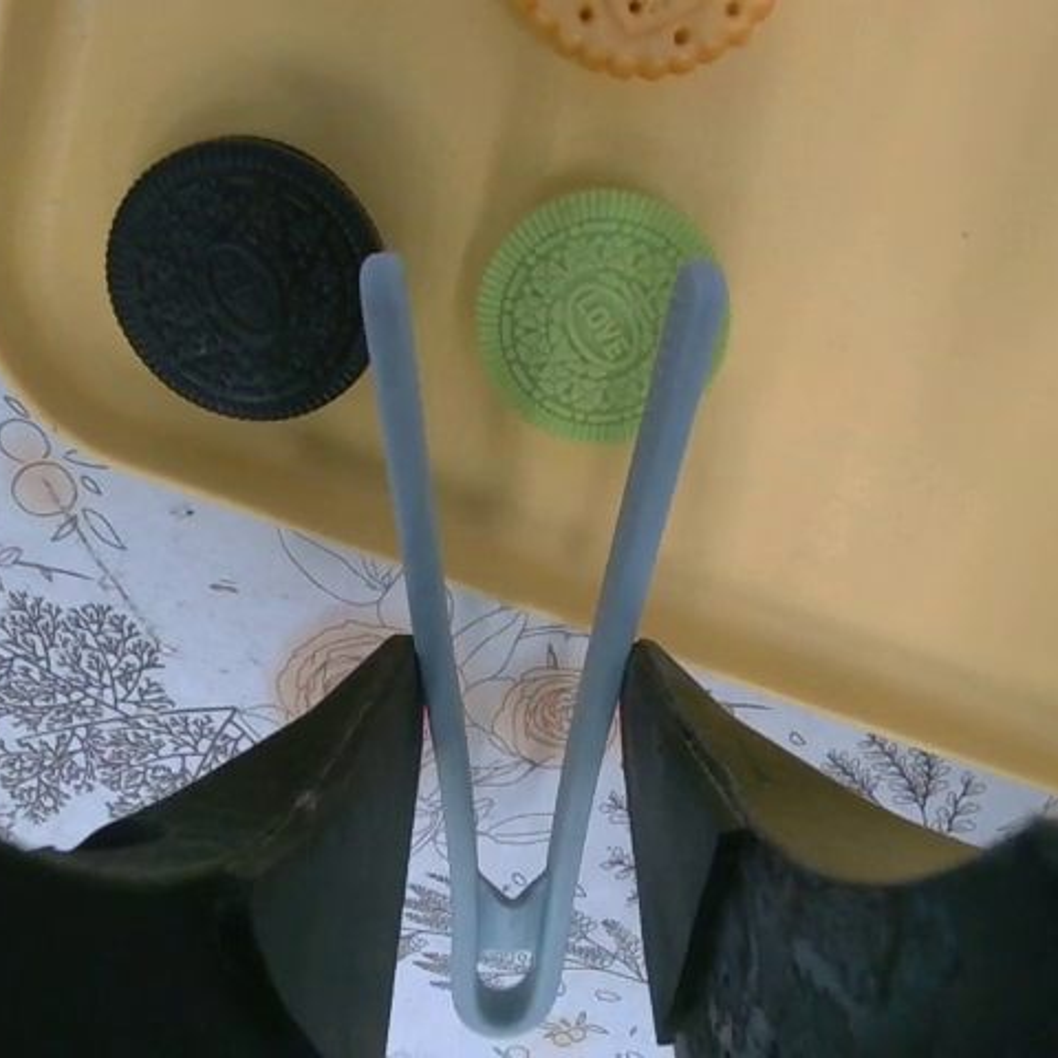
How long would a straight line from the round black biscuit at (x=241, y=232) to the round green biscuit at (x=591, y=254) be in inches?
2.3
Looking at the picture, what's the actual width of the round green biscuit at (x=591, y=254) in inches?
1.3
what is distance of the round black biscuit at (x=241, y=232) to the camera
[inches]
6.0
